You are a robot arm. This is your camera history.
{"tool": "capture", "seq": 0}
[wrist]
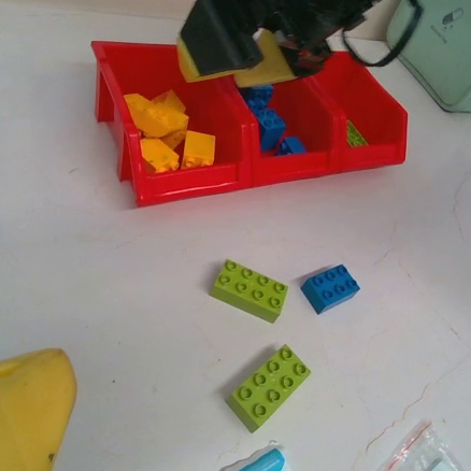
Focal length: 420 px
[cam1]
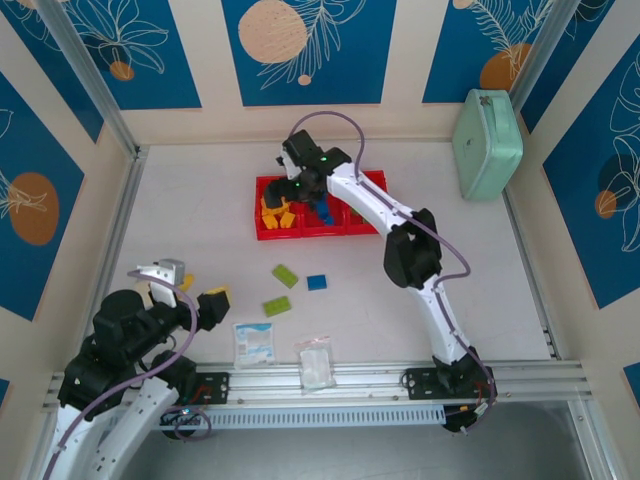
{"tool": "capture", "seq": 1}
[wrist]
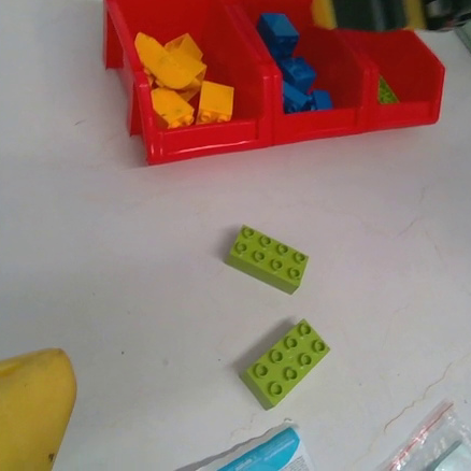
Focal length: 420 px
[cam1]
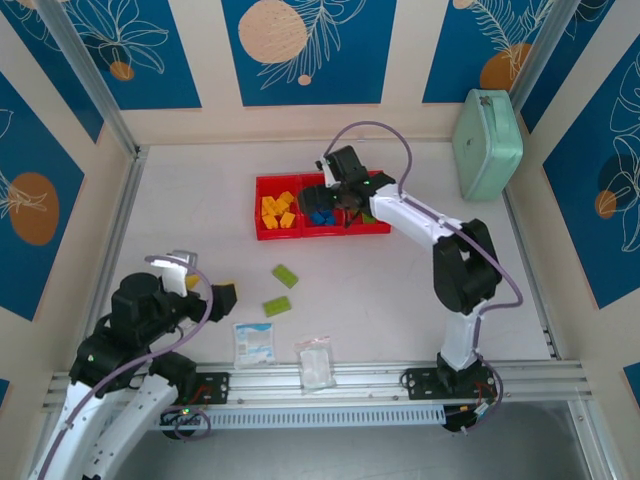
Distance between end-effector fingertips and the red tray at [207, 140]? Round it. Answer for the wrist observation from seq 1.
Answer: around 30cm
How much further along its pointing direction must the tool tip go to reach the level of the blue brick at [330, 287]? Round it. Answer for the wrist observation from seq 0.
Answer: around 27cm
